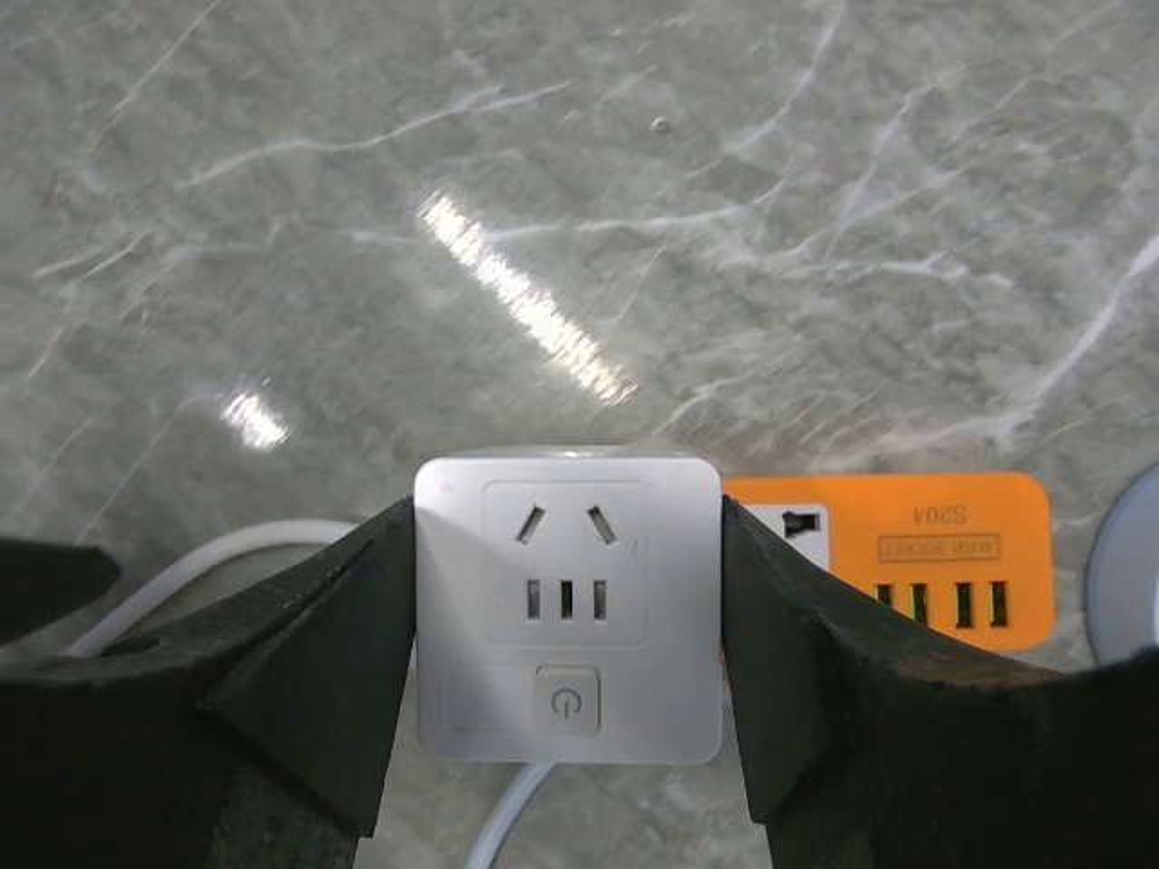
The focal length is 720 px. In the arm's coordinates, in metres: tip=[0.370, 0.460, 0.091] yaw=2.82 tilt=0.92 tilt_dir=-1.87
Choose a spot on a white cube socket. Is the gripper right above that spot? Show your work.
White cube socket: at (569, 560)
Going straight down, the gripper lands at: (567, 518)
Error right in the image: about 0.002 m
Error up in the image: about -0.007 m
Image right, in the arm's axes = (cos(yaw), sin(yaw)) = (cos(2.82), sin(2.82)) = (-0.949, 0.316)
Image up, in the arm's axes = (-sin(yaw), cos(yaw)) = (-0.316, -0.949)
Move = error right * image right + error up * image up = 0.002 * (-0.949, 0.316) + (-0.007) * (-0.316, -0.949) = (0.000, 0.007) m
New position = tip + move = (0.370, 0.460) + (0.000, 0.007) = (0.370, 0.467) m
Distance to move = sqrt(0.000^2 + 0.007^2) = 0.007 m
Lined up (within 0.02 m)? 0.007 < 0.02, so yes
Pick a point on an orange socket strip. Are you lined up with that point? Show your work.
Orange socket strip: at (948, 547)
Going straight down, the gripper lands at: (567, 518)
Error right in the image: about 0.101 m
Error up in the image: about -0.012 m
Image right, in the arm's axes = (cos(yaw), sin(yaw)) = (cos(2.82), sin(2.82)) = (-0.949, 0.316)
Image up, in the arm's axes = (-sin(yaw), cos(yaw)) = (-0.316, -0.949)
Move = error right * image right + error up * image up = 0.101 * (-0.949, 0.316) + (-0.012) * (-0.316, -0.949) = (-0.092, 0.043) m
New position = tip + move = (0.370, 0.460) + (-0.092, 0.043) = (0.278, 0.503) m
Distance to move = sqrt((-0.092)^2 + 0.043^2) = 0.102 m
Lined up (within 0.02 m)? 0.102 >= 0.02, so no
